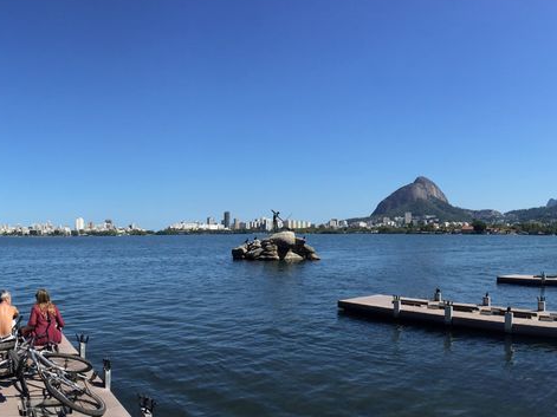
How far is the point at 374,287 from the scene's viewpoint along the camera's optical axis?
50429mm

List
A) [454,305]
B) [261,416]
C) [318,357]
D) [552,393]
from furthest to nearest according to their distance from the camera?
[454,305] → [318,357] → [552,393] → [261,416]

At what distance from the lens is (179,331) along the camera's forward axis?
2579cm

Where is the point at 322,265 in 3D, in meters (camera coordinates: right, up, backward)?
(4.73, -7.32, -78.29)

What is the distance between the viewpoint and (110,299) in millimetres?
37543

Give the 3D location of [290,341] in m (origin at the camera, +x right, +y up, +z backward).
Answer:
(0.25, -5.41, -24.51)

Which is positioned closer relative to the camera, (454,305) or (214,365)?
(214,365)

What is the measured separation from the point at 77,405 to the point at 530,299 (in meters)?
38.1

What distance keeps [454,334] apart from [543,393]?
8.86 metres

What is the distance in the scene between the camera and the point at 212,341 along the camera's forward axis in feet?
77.6

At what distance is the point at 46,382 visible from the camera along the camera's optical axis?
11148mm

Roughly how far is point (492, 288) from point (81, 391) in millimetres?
44297

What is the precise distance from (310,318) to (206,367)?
42.1 feet

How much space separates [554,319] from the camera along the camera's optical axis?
1076 inches

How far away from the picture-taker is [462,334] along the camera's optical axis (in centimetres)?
2704

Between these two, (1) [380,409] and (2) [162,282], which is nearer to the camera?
(1) [380,409]

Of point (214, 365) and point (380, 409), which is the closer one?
point (380, 409)

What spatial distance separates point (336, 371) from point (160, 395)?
21.2 ft

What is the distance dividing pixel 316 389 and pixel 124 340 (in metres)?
9.19

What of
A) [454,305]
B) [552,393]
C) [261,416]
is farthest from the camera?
[454,305]

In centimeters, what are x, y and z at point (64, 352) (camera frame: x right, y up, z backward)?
(-589, -401, -1536)

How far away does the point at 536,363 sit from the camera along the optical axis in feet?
73.0

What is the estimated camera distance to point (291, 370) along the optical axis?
64.1ft
